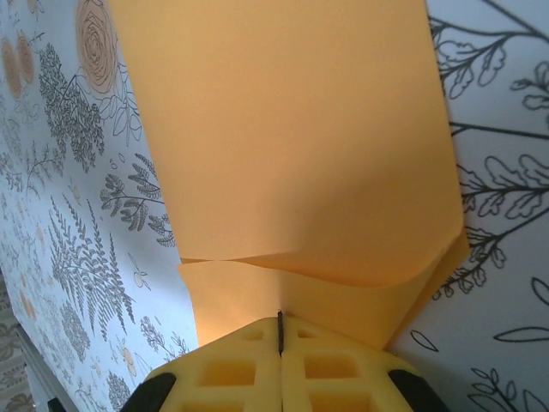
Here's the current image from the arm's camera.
Operator: How much more distant from the viewpoint is the spot at pixel 35,40 than the spot at pixel 181,87?
Robot: 8.2cm.
Operator: What's the straight distance from the spot at pixel 184,104 over to the spot at pixel 193,342?
Robot: 9.3cm.
Operator: Estimate depth: the spot at pixel 193,342.
Robot: 13.5cm.
Operator: does the spot at pixel 209,286 sit closer to the lens than the spot at pixel 342,366 does
Answer yes or no.
Robot: No.
